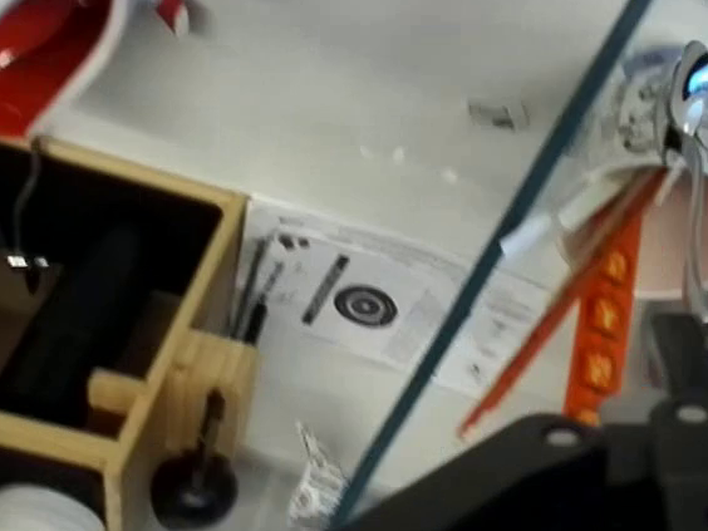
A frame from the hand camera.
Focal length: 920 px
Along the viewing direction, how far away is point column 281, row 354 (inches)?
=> 26.8 in
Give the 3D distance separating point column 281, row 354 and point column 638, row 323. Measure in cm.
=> 28.8 cm
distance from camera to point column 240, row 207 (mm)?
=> 588 mm
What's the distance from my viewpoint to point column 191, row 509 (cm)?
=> 55.3 cm
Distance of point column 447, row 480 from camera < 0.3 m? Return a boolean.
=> true
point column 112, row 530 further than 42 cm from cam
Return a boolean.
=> true
